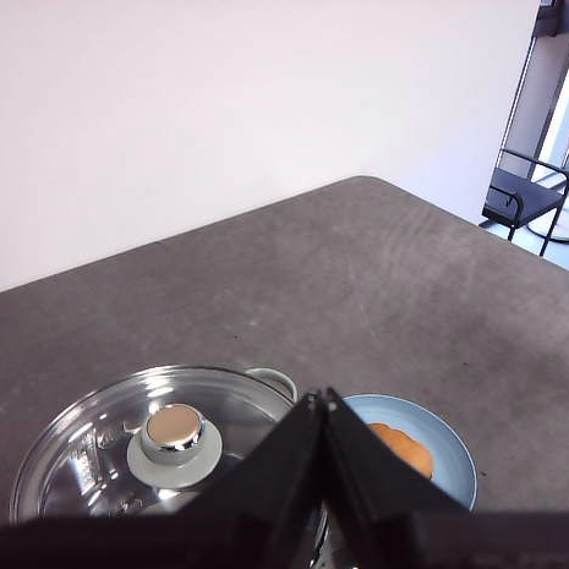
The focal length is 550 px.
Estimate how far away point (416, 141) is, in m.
1.418
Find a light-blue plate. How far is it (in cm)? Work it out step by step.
Position in the image: (454, 477)
Endpoints: (373, 394), (476, 485)
Apparent size = sqrt((476 - 373)**2 + (485 - 394)**2) = 137 px
Real size ~ 15.6 cm
Distance = focal length * real size / apparent size = 550 * 15.6 / 137 = 62.6 cm
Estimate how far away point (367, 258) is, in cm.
99.7
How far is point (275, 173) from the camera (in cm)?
112.3
